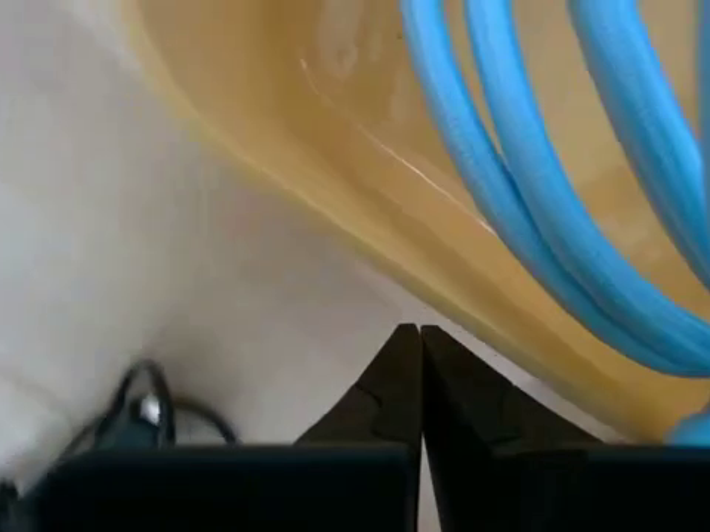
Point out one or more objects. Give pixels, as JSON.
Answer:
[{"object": "blue cable", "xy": [660, 142]}]

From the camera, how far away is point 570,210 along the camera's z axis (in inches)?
3.24

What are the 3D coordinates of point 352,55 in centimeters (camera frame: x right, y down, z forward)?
(-0.1, -5.8, 13.2)

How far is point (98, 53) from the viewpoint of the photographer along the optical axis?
0.127 m

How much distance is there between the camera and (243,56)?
13.0cm

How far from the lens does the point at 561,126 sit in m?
0.143

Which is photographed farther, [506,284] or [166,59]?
[506,284]

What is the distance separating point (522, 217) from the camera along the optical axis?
87 millimetres

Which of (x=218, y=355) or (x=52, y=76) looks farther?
(x=218, y=355)

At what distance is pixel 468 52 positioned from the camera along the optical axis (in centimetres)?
13.5

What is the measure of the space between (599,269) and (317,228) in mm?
83

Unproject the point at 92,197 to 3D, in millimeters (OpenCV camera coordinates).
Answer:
(-73, -19, 137)

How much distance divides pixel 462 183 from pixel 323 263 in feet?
0.160

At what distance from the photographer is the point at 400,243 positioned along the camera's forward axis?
0.487 feet

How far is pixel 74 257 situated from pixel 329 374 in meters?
0.083

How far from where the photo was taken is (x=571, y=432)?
2.36 inches

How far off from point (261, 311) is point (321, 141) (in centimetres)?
5.5
